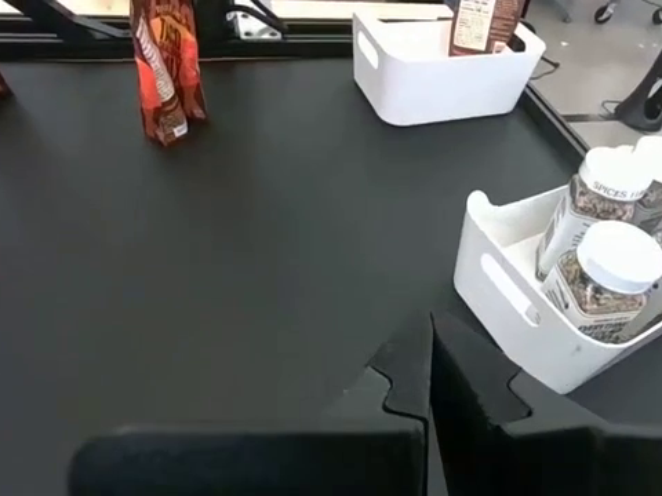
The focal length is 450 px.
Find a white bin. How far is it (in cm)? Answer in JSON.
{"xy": [425, 87], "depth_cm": 47.2}
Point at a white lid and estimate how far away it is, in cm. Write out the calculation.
Location: (622, 259)
Edges: (585, 234), (655, 280)
Span in pixels = sqrt((655 - 585)**2 + (280 - 234)**2) = 84 px
Real span ~ 4.4 cm
Depth = focal length * real span / span in pixels = 450 * 4.4 / 84 = 23.6 cm
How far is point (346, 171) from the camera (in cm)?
43.8
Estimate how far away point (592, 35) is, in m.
2.915
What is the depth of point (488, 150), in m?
0.495
